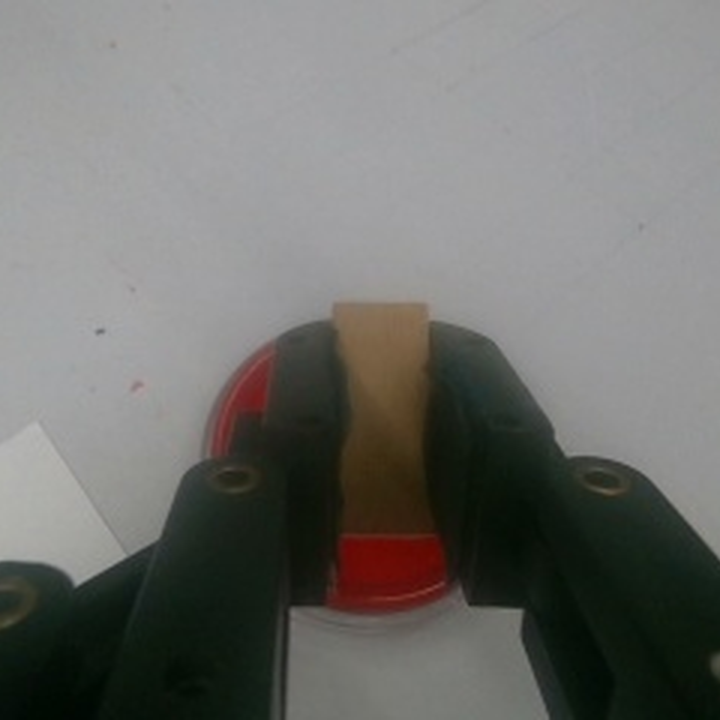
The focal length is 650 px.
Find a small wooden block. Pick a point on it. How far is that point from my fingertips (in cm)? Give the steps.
Where the fingertips would meet: pixel (376, 410), depth ≈ 11.2 cm
Small wooden block: pixel (382, 331), depth ≈ 10.3 cm
Ahead = object depth - fingertip depth = 10.3 - 11.2 = -0.9 cm
Right of the fingertips ≈ 0.0 cm
Down from the fingertips ≈ -1.3 cm
Straight-line distance = √(ahead² + right² + down²) = √((-0.9)² + 0.0² + (-1.3)²) = 1.6 cm
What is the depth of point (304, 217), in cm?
21.5
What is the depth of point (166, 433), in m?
0.175
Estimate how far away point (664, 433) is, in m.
0.179
